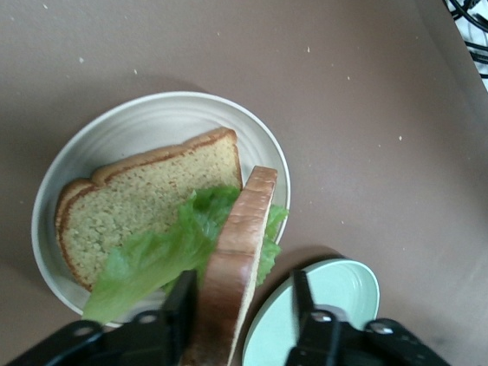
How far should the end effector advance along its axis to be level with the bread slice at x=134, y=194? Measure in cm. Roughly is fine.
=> 8
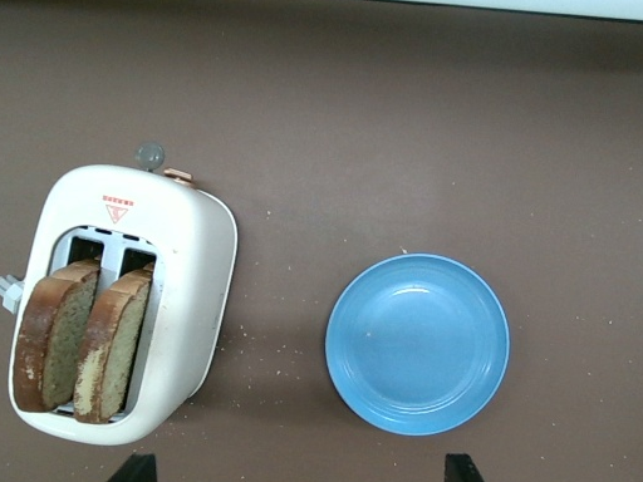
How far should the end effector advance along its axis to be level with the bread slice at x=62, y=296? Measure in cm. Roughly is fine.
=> 16
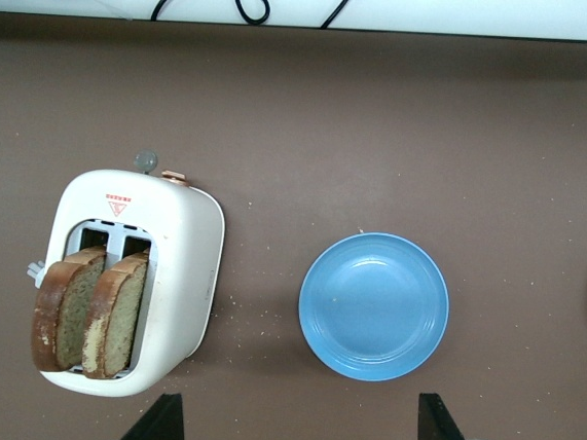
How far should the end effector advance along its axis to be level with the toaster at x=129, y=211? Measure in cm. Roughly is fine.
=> 22
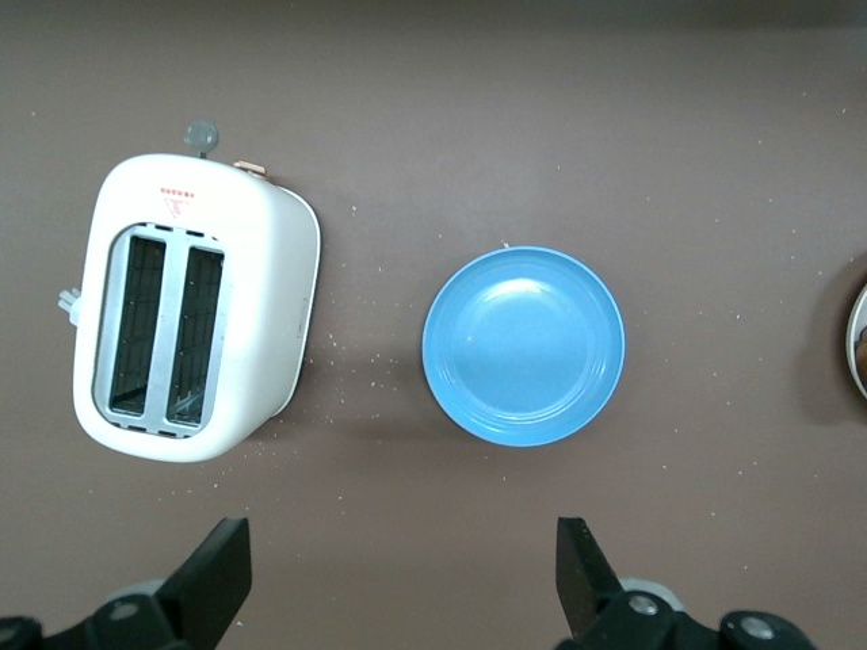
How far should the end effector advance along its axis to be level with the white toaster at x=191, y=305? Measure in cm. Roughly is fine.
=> 22
